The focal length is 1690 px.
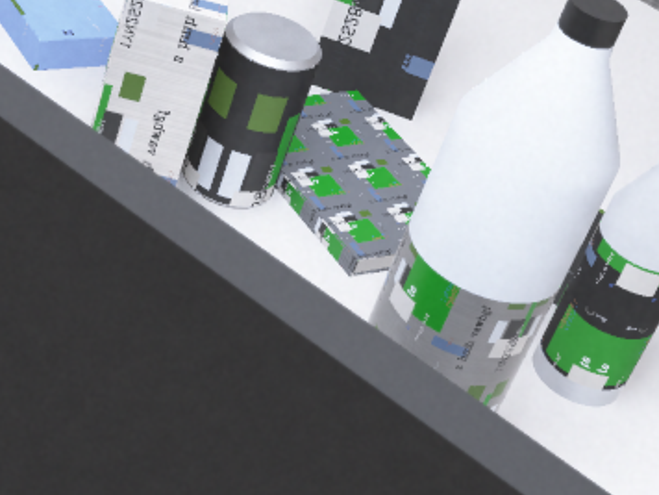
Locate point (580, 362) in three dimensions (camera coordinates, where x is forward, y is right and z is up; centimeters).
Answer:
(108.8, 15.8, -7.2)

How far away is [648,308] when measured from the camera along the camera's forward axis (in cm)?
106.0

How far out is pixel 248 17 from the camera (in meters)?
1.12

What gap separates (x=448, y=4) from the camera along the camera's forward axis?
1259 millimetres

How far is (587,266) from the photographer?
3.503 ft

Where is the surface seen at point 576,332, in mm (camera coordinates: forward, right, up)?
(1081, 155, -53)

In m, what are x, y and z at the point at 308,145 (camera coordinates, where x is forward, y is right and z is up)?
(1.219, -0.015, 0.073)

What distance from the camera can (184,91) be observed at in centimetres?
105.3

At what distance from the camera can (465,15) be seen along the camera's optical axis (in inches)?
58.55

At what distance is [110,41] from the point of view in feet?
4.05

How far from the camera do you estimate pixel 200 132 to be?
113.5 centimetres

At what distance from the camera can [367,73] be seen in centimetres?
130.2
